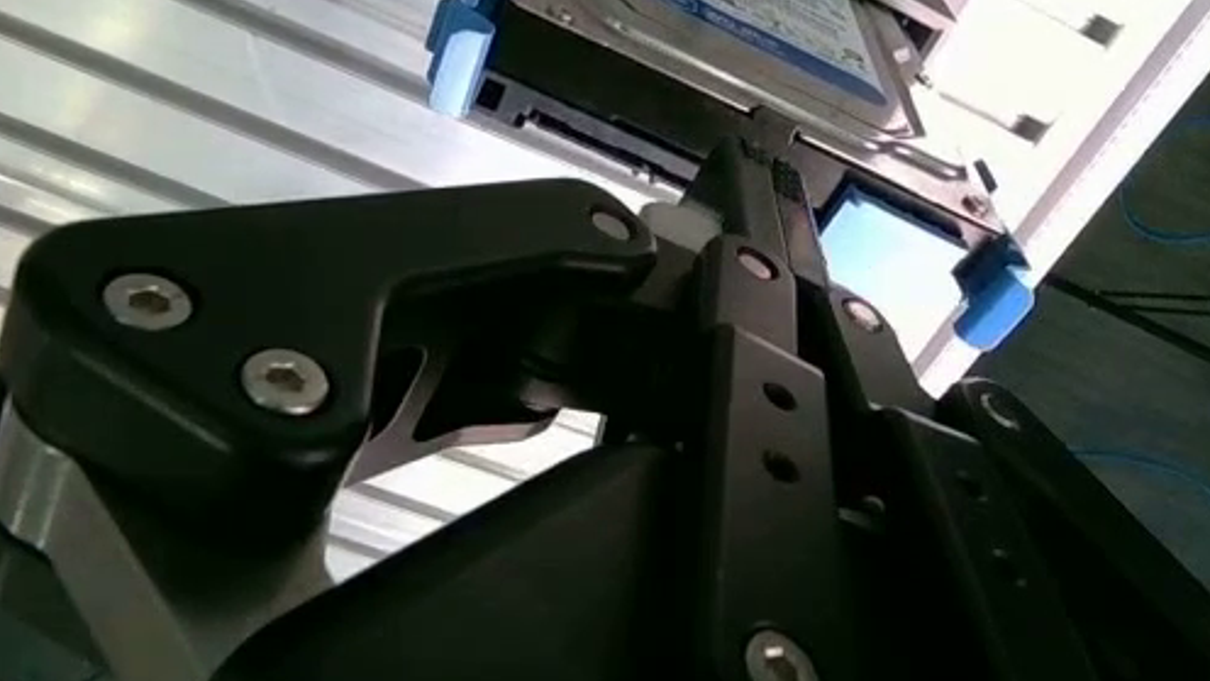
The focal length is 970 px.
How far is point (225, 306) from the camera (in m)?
0.077
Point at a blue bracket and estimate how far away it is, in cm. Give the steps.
Position in the image: (994, 277)
Edges: (954, 329), (1023, 259)
Apparent size = √((1023 - 954)² + (329 - 259)²) = 98 px
True size ≈ 1.8 cm
Distance = focal length × true size / apparent size = 970 × 1.8 / 98 = 17.8 cm
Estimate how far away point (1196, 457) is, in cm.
150.4
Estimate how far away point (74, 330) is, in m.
0.069
